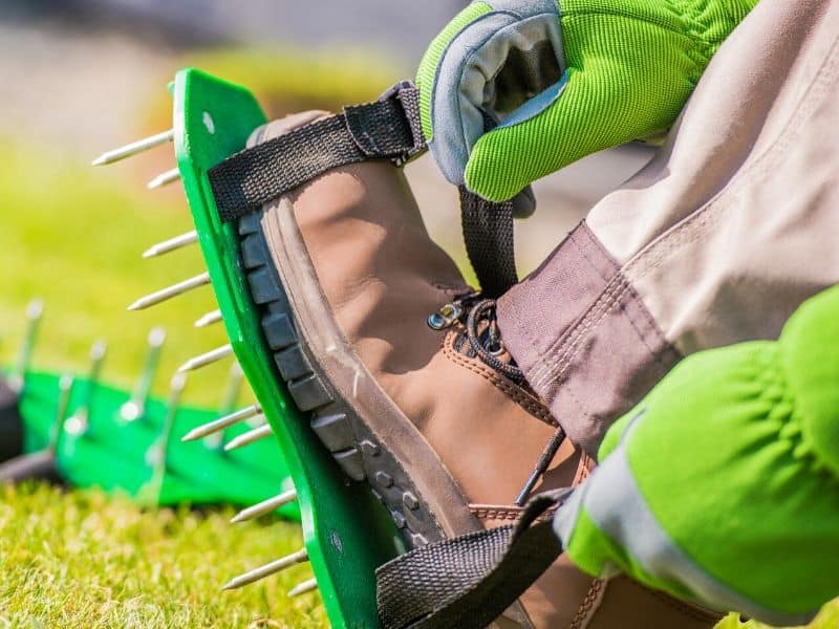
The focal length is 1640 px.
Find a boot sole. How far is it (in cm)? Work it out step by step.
Pixel: (345, 386)
Edges: (241, 219), (436, 540)
Span in pixels = √((436 − 241)² + (540 − 219)²) = 376 px
Physical span ≈ 16.4 cm
Distance = focal length × physical span ÷ span in pixels = 1640 × 16.4 ÷ 376 = 71.5 cm
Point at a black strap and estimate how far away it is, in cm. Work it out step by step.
Pixel: (356, 147)
Edges: (232, 155), (511, 218)
Span in pixels = √((511 − 232)² + (218 − 155)²) = 286 px
Physical span ≈ 13.1 cm
Distance = focal length × physical span ÷ span in pixels = 1640 × 13.1 ÷ 286 = 75.1 cm
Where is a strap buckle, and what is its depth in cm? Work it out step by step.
Pixel: (411, 117)
Edges: (403, 81), (412, 158)
Span in pixels = √((412 − 403)² + (158 − 81)²) = 78 px
Physical span ≈ 3.6 cm
Distance = focal length × physical span ÷ span in pixels = 1640 × 3.6 ÷ 78 = 75.7 cm
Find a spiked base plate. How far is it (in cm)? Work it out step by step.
Pixel: (135, 441)
Edges: (20, 410), (297, 506)
Span in pixels = √((297 − 20)² + (506 − 410)²) = 293 px
Physical span ≈ 17.7 cm
Distance = focal length × physical span ÷ span in pixels = 1640 × 17.7 ÷ 293 = 99.1 cm
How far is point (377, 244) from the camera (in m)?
0.739
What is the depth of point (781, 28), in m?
0.653
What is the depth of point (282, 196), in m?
0.744
